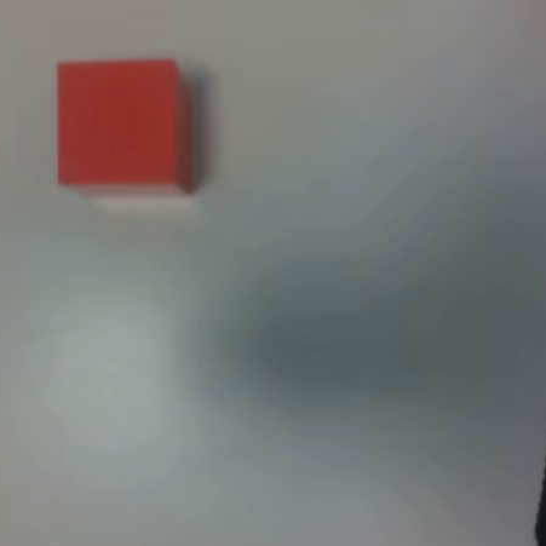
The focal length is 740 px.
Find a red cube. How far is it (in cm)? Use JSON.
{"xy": [125, 109], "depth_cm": 24.4}
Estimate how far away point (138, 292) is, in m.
0.280
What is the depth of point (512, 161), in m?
0.270
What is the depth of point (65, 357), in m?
0.282
